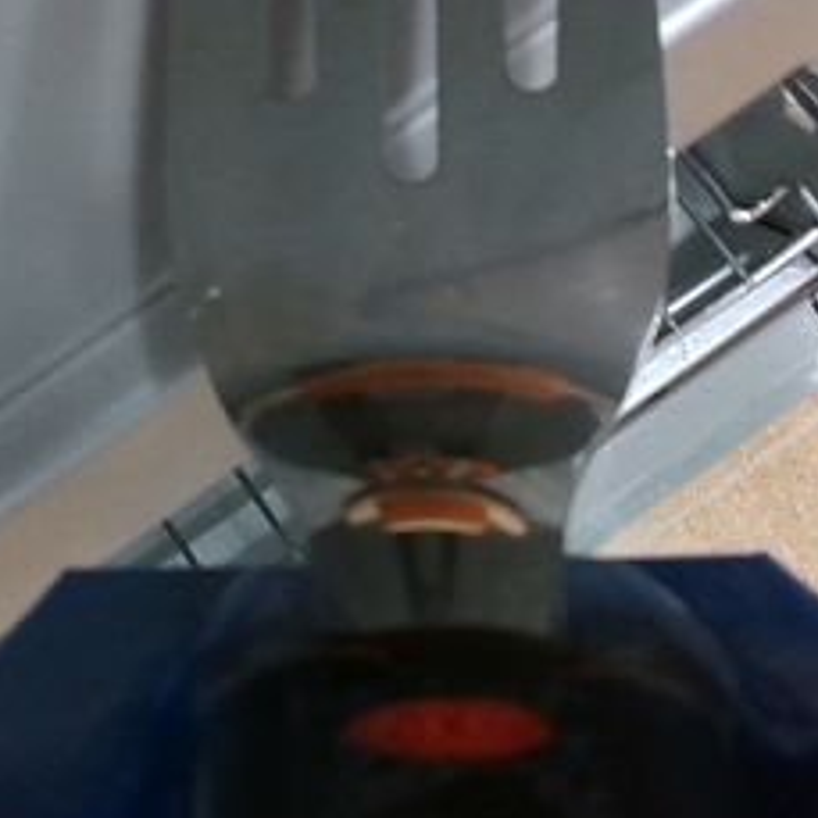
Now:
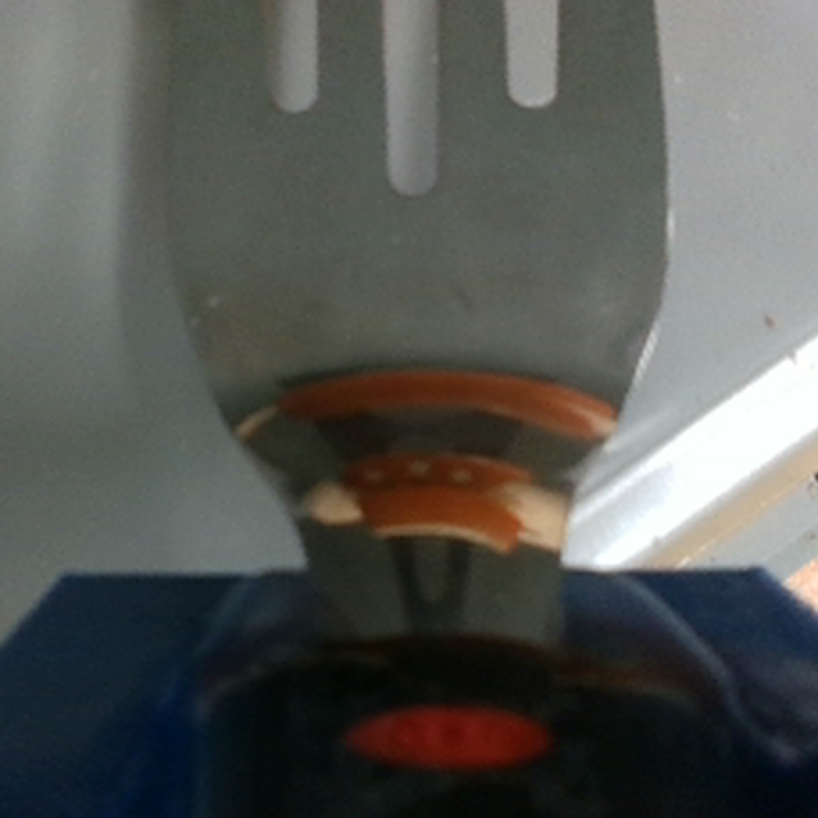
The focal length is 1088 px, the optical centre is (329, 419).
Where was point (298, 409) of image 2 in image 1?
moved
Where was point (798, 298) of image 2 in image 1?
out of view
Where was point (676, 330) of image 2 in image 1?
out of view
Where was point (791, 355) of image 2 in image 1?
out of view
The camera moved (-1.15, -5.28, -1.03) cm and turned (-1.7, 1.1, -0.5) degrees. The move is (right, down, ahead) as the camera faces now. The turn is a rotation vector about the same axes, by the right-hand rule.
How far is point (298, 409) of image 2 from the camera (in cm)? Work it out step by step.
In image 1: it moved, so can't triangulate
Depth by eye ≈ 10.1 cm
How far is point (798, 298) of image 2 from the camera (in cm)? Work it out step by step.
In image 1: out of view, so can't triangulate
Depth by eye ≈ 12.5 cm
